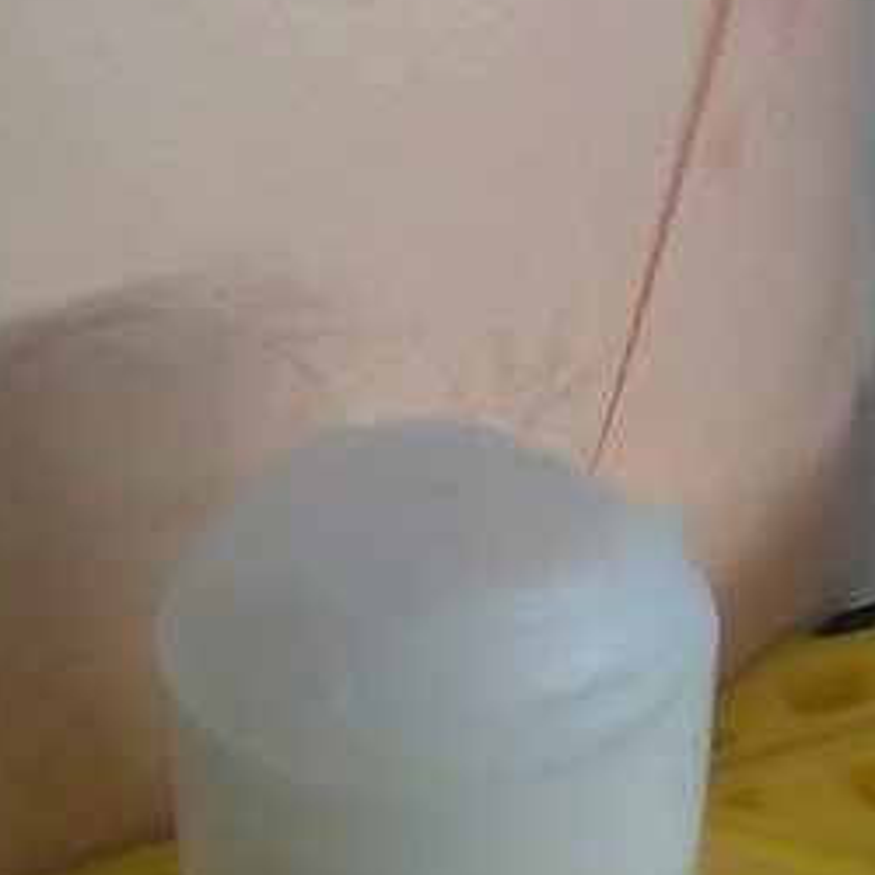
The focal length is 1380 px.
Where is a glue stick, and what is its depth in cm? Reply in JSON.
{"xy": [439, 645], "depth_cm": 4.9}
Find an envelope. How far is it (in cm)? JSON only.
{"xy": [82, 148], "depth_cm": 7.4}
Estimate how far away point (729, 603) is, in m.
0.148
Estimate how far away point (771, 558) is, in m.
0.154
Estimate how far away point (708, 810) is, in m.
0.128
